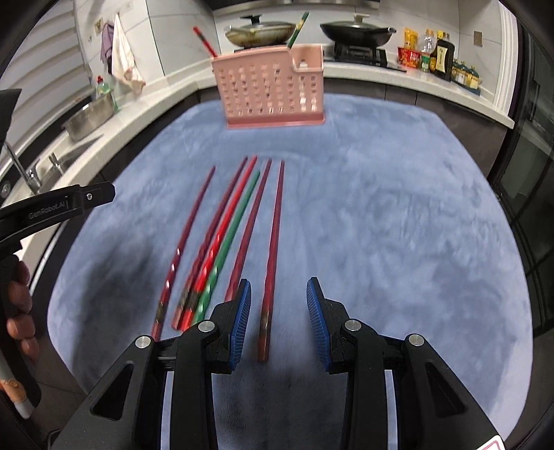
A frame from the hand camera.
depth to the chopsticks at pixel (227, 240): 21.0 centimeters
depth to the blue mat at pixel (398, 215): 20.7 centimeters
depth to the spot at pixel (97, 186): 12.7 centimeters
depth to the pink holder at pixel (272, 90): 29.8 centimeters
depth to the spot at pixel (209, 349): 7.0 centimeters
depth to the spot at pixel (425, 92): 49.0 centimeters
